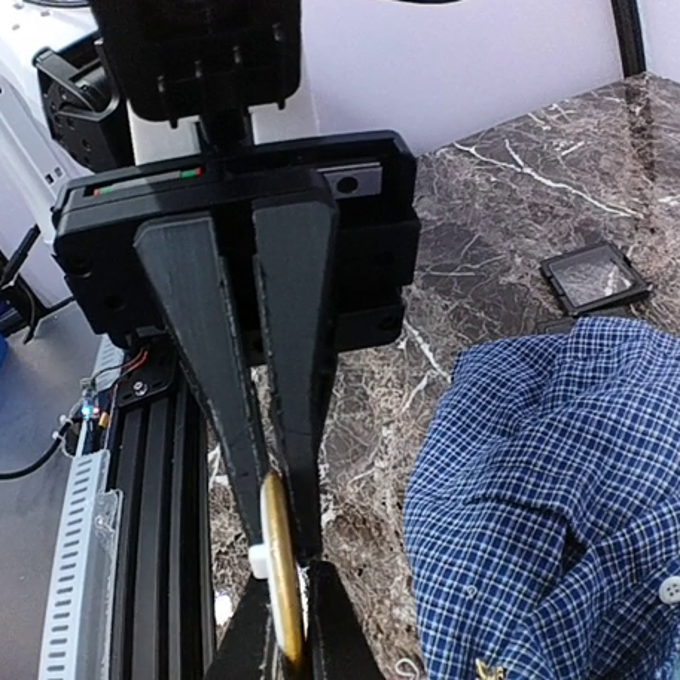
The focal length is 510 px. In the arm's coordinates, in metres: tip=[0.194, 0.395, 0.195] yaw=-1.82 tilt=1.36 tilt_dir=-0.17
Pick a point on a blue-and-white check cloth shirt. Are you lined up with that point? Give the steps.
Blue-and-white check cloth shirt: at (597, 464)
Going straight down, the gripper lands at: (296, 582)
Gap right in the picture ≈ 0.101 m
Gap up in the picture ≈ 0.070 m
Picture right, in the arm's axes = (cos(yaw), sin(yaw)) = (cos(-1.82), sin(-1.82)) = (-0.247, -0.969)
Picture up, in the arm's axes = (-sin(yaw), cos(yaw)) = (0.969, -0.247)
Move = gap right × picture right + gap up × picture up = 0.101 × (-0.247, -0.969) + 0.070 × (0.969, -0.247) = (0.043, -0.115) m
Target = tip + move = (0.194, 0.395) + (0.043, -0.115) = (0.237, 0.280) m
Distance to move = √(0.043² + (-0.115)²) = 0.123 m
Lined up (within 0.02 m)? 0.123 ≥ 0.02, so no
